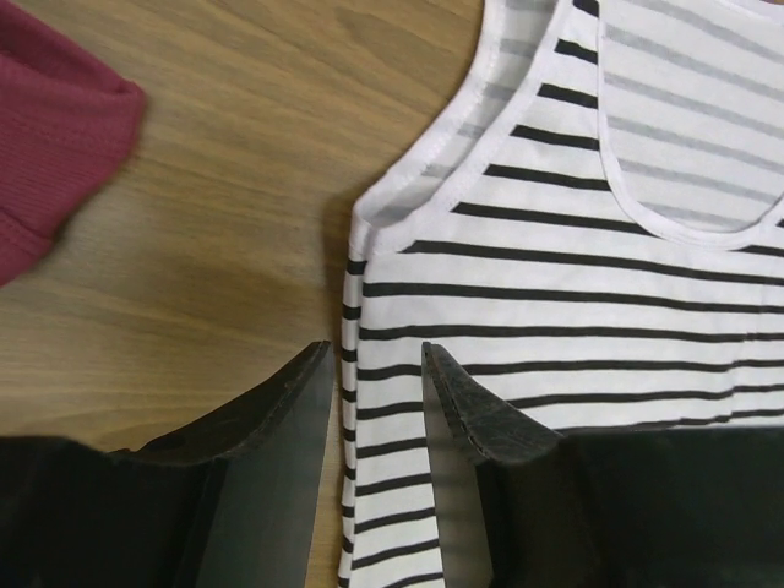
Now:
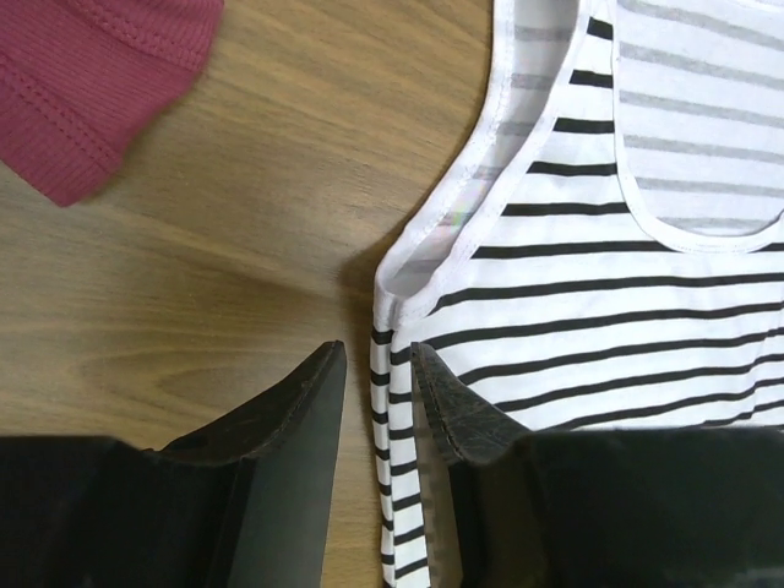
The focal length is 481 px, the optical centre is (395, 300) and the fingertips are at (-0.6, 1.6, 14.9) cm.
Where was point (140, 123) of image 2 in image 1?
[65, 208]
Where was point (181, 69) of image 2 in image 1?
[105, 157]
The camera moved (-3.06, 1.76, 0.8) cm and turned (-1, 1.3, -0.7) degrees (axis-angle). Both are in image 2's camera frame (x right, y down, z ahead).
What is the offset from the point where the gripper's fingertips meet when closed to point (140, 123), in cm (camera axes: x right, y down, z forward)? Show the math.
Same point in image 1: (65, 208)
Lens distortion: small
Without the rotation = (65, 208) rotated by (1, -1.3, 0.7) degrees = (49, 194)
Shift in x = 49 − 140 = -91 px
Pixels from centre = 49 − 395 = -346 px
Depth = (focal length × move right − pixels from centre × move ahead) / shift = (481 × (-3.06) − (-346) × 0.8) / (-91) = (-1471.86 − (-276.8)) / (-91) = -1195.06 / (-91) = 13.1 cm
Right of the camera = (x − centre x) × depth / focal length = (140 − 395) × 13.1 / 481 = -6.9 cm
Down from the camera = (y − centre y) × depth / focal length = (123 − 300) × 13.1 / 481 = -4.8 cm
Offset = (right, down, depth) − fingertips = (-6.9, -4.8, 13.1) − (-0.6, 1.6, 14.9) = (-6.3, -6.4, -1.8) cm
Is that point where the fingertips would close? no
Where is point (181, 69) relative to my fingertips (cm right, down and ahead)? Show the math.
Same point in image 1: (105, 157)
Lens distortion: small
Without the rotation = (105, 157) rotated by (1, -1.3, 0.7) degrees = (90, 142)
Shift in x = 90 − 181 = -91 px
Pixels from centre = 90 − 395 = -305 px
Depth = (focal length × move right − pixels from centre × move ahead) / shift = (481 × (-3.06) − (-305) × 0.8) / (-91) = (-1471.86 − (-244)) / (-91) = -1227.86 / (-91) = 13.5 cm
Right of the camera = (x − centre x) × depth / focal length = (181 − 395) × 13.5 / 481 = -6.0 cm
Down from the camera = (y − centre y) × depth / focal length = (69 − 300) × 13.5 / 481 = -6.5 cm
Offset = (right, down, depth) − fingertips = (-6.0, -6.5, 13.5) − (-0.6, 1.6, 14.9) = (-5.4, -8.1, -1.4) cm
Is that point where the fingertips would close? no
